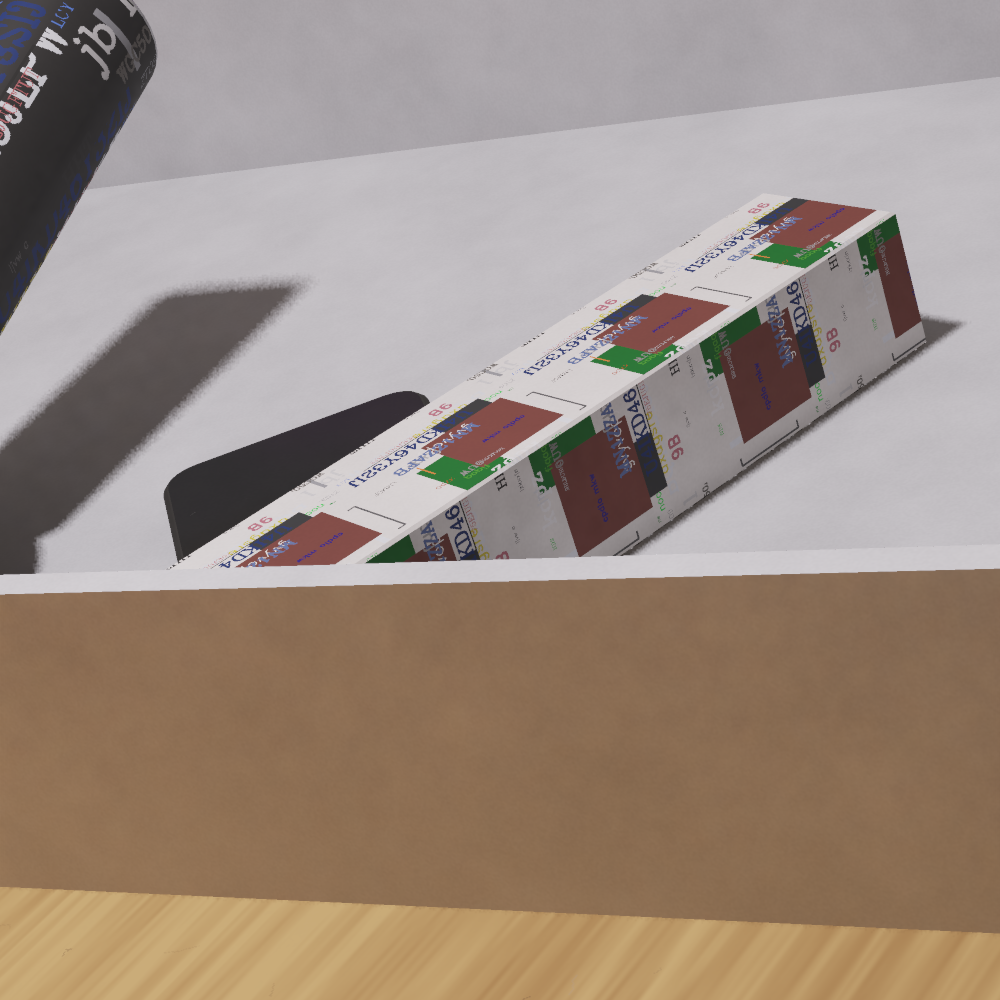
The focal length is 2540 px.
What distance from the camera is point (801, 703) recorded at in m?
0.43

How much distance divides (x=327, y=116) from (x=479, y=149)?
0.205ft

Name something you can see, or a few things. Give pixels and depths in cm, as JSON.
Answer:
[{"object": "box", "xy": [617, 404], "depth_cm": 57.9}]

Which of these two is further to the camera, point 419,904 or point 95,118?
point 95,118

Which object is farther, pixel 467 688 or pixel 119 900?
pixel 119 900

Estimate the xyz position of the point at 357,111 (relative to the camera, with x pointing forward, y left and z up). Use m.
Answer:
(0.888, 0.050, 0.136)

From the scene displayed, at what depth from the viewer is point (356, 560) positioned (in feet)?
1.79

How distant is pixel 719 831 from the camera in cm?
45.5

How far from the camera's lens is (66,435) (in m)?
0.75

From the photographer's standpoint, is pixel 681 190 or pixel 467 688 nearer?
pixel 467 688

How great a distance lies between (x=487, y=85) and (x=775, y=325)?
283mm

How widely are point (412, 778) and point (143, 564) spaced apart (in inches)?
7.88

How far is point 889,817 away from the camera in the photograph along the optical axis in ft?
1.43

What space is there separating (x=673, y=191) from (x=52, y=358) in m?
0.20

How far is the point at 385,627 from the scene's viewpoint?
46.1cm

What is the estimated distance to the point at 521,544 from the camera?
57.0 centimetres

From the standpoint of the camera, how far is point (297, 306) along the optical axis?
78.9cm

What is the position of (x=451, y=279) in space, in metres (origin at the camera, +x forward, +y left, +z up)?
(0.771, 0.015, 0.067)
